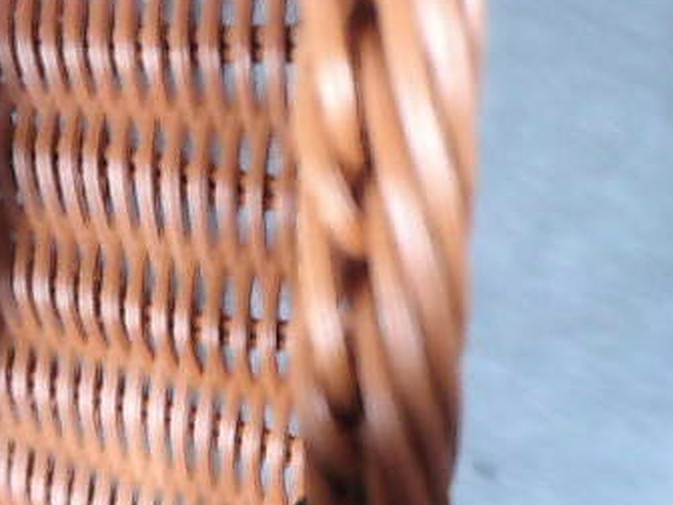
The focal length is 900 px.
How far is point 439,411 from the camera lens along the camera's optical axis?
79 mm

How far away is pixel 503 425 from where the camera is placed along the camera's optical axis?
258mm

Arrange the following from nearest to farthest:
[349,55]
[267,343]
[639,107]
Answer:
[349,55] → [267,343] → [639,107]

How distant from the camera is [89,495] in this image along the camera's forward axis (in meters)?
0.180

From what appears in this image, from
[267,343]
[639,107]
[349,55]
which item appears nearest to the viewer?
[349,55]

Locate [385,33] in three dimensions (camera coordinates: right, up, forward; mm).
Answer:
(4, 18, 76)

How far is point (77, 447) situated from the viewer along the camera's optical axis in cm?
18.0

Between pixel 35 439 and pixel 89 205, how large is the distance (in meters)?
0.050

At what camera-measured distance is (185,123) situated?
6.49 inches

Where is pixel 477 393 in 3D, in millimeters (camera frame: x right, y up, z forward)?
(41, -41, 260)

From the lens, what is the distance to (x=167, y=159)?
167 mm

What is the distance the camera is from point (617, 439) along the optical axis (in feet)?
0.821

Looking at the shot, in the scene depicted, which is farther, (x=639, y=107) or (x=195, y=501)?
(x=639, y=107)

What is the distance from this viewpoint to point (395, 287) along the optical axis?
0.077m

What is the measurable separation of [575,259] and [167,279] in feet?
0.420

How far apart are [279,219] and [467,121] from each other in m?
0.084

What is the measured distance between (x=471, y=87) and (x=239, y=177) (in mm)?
90

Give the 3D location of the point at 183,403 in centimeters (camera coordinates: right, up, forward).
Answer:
(-2.9, -2.9, 17.0)

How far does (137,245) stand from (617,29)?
14.7 centimetres

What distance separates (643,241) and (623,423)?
52 millimetres

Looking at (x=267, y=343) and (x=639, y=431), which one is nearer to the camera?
(x=267, y=343)

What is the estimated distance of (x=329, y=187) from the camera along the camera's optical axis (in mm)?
80

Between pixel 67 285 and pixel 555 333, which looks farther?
pixel 555 333
